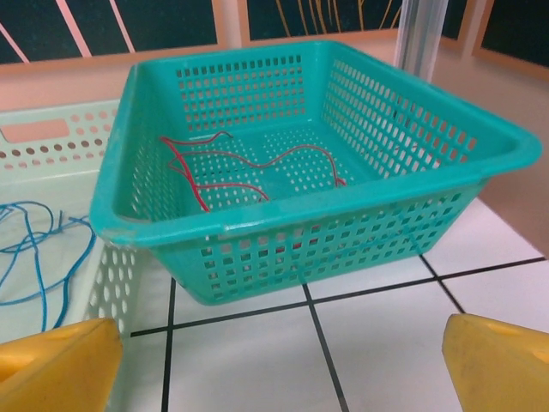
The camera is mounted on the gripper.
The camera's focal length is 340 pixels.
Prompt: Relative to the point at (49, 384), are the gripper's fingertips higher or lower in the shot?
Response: In the shot, the gripper's fingertips appear higher than the point at (49, 384).

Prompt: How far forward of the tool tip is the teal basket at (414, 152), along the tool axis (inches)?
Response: 8.6 inches forward.

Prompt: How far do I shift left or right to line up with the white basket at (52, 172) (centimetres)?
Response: That's 26.4 centimetres to the left.

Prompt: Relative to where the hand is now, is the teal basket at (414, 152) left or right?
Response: Right, as far as I can tell.

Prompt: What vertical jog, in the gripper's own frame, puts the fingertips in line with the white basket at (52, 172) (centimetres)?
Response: Shift 6.4 centimetres down.

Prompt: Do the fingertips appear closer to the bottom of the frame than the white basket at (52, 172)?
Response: Yes.

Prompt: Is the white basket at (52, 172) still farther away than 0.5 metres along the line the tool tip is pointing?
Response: No.

